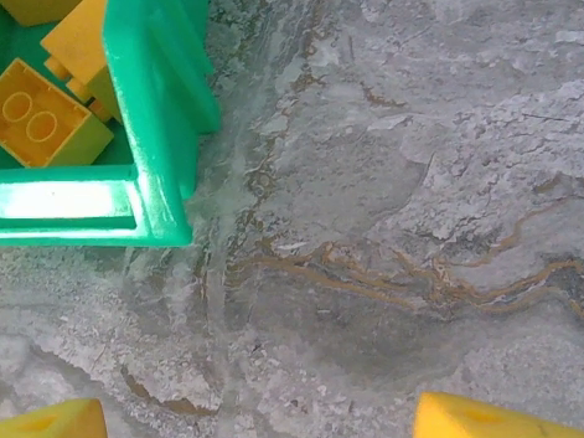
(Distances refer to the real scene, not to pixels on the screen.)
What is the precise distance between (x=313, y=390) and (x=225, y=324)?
0.038m

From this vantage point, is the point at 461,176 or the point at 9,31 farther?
the point at 9,31

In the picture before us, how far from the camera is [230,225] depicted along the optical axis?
18.3 cm

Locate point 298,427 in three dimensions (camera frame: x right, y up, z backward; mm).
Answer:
(2, -69, -158)

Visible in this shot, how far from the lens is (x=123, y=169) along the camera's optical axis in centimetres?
14.6

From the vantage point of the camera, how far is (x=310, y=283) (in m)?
0.171

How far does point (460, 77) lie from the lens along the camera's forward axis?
186mm

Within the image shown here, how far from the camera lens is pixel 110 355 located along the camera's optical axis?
0.574 ft

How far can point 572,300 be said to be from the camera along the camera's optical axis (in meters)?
0.157

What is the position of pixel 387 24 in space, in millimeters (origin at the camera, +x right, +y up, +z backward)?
(38, 77, -198)

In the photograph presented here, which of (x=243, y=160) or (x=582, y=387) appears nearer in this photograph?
(x=582, y=387)

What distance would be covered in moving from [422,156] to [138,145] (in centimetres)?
10.0

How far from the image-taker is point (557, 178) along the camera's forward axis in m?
0.169

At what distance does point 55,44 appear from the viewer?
180 millimetres

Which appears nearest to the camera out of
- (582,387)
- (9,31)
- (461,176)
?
(582,387)

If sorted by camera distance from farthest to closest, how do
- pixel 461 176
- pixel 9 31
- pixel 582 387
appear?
pixel 9 31 → pixel 461 176 → pixel 582 387

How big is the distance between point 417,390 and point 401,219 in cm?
5.7

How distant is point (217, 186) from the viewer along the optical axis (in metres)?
0.189

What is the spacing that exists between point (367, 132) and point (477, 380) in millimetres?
94

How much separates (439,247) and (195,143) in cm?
9.9

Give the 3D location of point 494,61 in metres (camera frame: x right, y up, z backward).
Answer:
(0.074, 0.058, -0.185)

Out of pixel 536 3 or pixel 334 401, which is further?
pixel 536 3

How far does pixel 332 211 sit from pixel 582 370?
92mm
